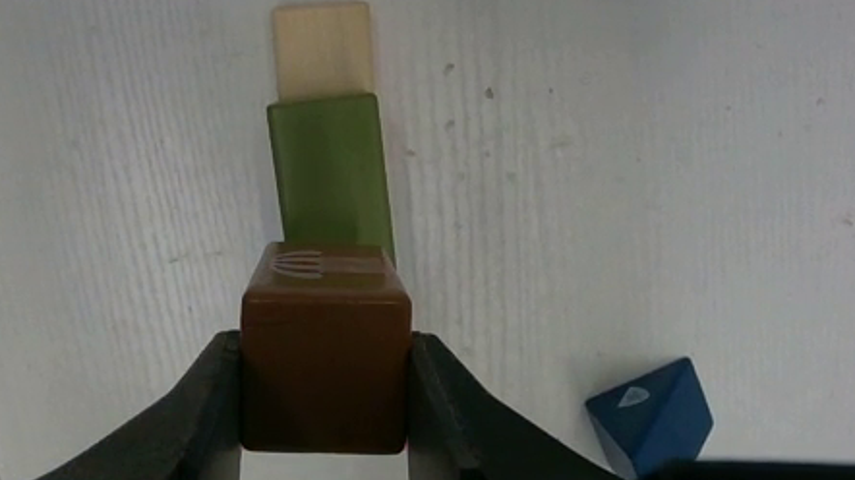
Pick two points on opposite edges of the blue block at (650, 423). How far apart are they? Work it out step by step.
True size ≈ 4.0 cm
Endpoints: (603, 443), (705, 401)
Apparent size = √((705 − 603)² + (443 − 401)²) = 110 px
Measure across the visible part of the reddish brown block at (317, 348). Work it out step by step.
True size ≈ 2.9 cm
Endpoints: (240, 346), (406, 351)
Apparent size = √((406 − 240)² + (351 − 346)²) = 166 px
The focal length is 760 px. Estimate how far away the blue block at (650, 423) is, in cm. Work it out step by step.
Distance from the camera = focal length × true size / apparent size = 760 × 4.0 / 110 = 27.6 cm
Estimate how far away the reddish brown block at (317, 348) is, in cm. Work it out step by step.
Distance from the camera = focal length × true size / apparent size = 760 × 2.9 / 166 = 13.3 cm
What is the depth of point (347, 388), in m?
0.133
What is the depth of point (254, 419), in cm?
13.3
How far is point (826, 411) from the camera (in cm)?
27.2
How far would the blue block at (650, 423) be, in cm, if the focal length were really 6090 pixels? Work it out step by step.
Distance from the camera = focal length × true size / apparent size = 6090 × 4.0 / 110 = 221.5 cm
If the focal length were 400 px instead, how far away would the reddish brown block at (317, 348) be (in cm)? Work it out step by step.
Distance from the camera = focal length × true size / apparent size = 400 × 2.9 / 166 = 7.0 cm
